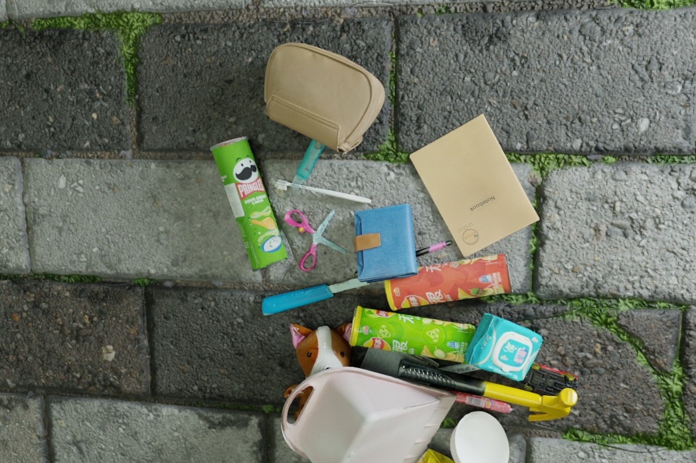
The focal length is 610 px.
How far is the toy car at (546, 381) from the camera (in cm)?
108.1
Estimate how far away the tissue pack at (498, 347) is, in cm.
104.1
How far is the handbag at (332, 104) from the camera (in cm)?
103.4
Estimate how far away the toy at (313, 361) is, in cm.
111.1
